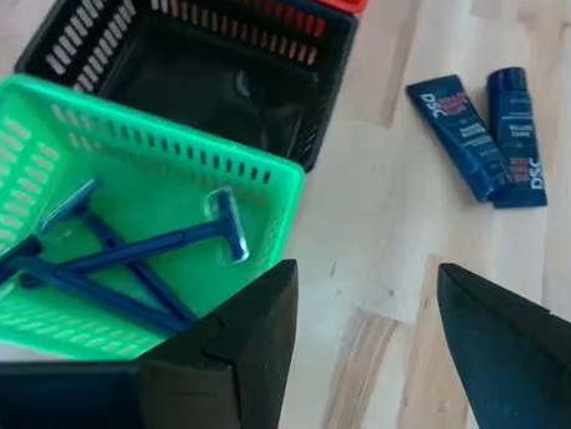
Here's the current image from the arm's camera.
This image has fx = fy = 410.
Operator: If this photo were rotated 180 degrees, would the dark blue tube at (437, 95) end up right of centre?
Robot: No
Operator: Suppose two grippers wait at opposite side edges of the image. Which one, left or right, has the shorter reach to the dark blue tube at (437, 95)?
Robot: Right
